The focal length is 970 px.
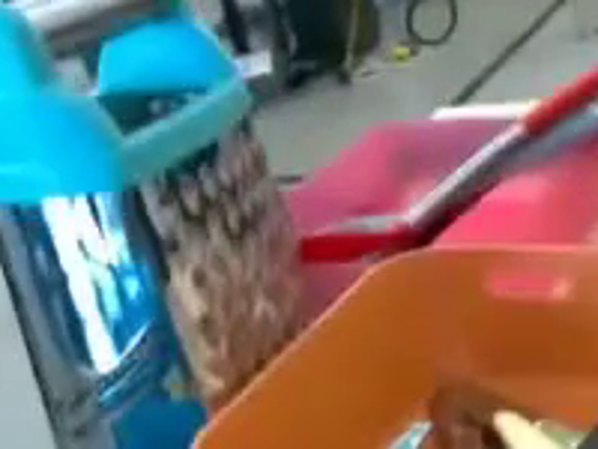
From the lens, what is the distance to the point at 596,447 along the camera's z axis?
0.090 metres

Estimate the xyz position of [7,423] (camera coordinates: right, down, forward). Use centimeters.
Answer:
(-59.6, 42.8, 226.3)

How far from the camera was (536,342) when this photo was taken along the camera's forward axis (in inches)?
18.68

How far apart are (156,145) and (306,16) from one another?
157.12 inches

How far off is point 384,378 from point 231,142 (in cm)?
13.1

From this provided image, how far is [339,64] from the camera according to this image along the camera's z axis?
3770mm

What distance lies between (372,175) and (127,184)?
1.044 feet

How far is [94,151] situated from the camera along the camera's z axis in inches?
14.93

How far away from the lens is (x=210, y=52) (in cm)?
45.4

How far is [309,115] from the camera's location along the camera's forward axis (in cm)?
335.2

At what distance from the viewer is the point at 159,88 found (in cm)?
45.4

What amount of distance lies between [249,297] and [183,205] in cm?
5.3

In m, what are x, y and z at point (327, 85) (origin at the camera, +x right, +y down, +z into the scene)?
(0.116, -0.493, 3.580)

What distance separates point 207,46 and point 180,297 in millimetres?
118

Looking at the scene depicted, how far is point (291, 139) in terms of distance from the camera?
320.2 cm

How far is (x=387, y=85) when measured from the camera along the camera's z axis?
3.393 m

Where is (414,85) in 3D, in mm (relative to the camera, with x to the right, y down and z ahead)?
(392, -468, 3311)
